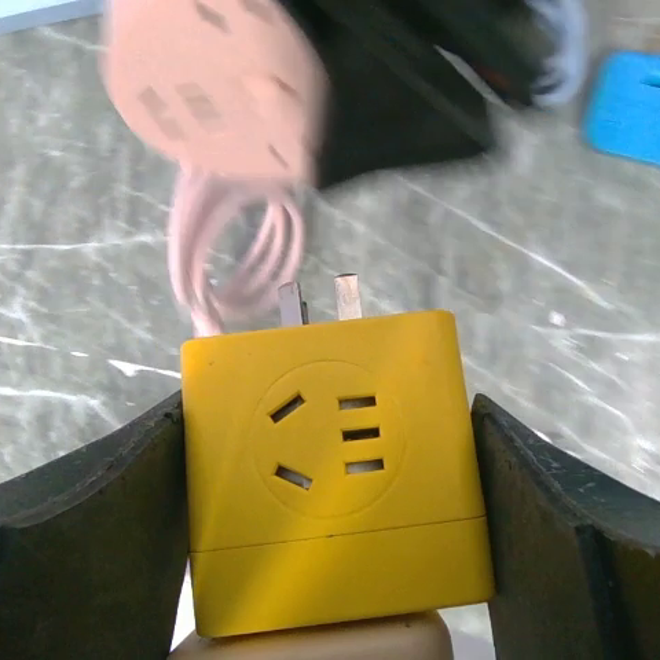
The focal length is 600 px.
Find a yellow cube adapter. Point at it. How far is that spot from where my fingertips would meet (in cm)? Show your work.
Where the fingertips would meet: pixel (341, 403), depth: about 14.9 cm
Yellow cube adapter: pixel (340, 528), depth: about 11.2 cm
Ahead = object depth - fingertip depth = 11.2 - 14.9 = -3.7 cm
Right of the fingertips: about 0.1 cm
Down from the fingertips: about 1.9 cm
Total distance = sqrt(ahead^2 + right^2 + down^2) = sqrt((-3.7)^2 + 0.1^2 + 1.9^2) = 4.2 cm
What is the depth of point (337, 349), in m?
0.121
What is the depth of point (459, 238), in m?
0.373
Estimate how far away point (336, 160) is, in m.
0.209
